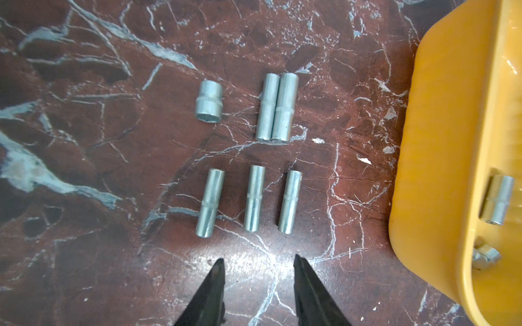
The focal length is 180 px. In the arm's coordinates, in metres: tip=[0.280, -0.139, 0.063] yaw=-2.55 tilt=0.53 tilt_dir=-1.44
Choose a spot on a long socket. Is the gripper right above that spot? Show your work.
Long socket: at (216, 174)
Where the gripper would land: (244, 230)
Error right in the image ≈ -0.021 m
Error up in the image ≈ 0.043 m
Image right, in the arm's axes = (cos(yaw), sin(yaw)) = (cos(-2.55), sin(-2.55)) = (-0.830, -0.558)
Image up, in the arm's axes = (-sin(yaw), cos(yaw)) = (0.558, -0.830)
Move = error right · image right + error up · image up = -0.021 · (-0.830, -0.558) + 0.043 · (0.558, -0.830) = (0.041, -0.024) m
New position = tip + move = (0.280, -0.139) + (0.041, -0.024) = (0.321, -0.163) m
Length of the move = √(0.041² + (-0.024)²) = 0.048 m
Lined up (within 0.02 m)? 0.048 ≥ 0.02, so no
